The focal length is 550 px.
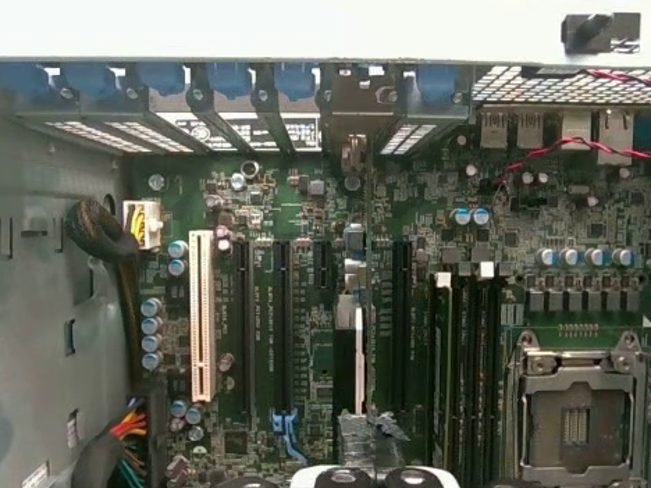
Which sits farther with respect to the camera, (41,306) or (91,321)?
(91,321)

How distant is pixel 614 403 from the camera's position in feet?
0.94

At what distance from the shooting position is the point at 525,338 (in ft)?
0.94

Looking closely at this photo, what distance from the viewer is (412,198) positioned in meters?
0.28

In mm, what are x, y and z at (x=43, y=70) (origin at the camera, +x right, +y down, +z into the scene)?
(-84, -52, 167)

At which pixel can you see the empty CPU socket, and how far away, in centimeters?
(572,424), 28.6 centimeters

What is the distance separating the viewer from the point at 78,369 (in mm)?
235

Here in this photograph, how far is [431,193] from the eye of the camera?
0.28 m

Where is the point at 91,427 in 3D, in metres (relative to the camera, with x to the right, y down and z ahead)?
(-0.105, 0.082, 0.243)

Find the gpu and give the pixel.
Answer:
[360, 339]

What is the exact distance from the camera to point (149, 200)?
0.932 feet

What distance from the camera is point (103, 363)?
0.850ft

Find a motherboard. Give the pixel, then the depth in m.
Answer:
(302, 223), 0.285 m

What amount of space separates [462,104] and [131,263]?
182 millimetres

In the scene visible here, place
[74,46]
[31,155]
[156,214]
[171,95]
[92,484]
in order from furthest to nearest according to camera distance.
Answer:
1. [156,214]
2. [92,484]
3. [31,155]
4. [171,95]
5. [74,46]

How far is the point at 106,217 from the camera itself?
9.52 inches

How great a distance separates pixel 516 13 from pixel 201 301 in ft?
0.65

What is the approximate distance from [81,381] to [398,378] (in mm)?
152

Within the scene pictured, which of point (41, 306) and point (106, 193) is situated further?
point (106, 193)

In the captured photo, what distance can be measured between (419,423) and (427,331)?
49 millimetres
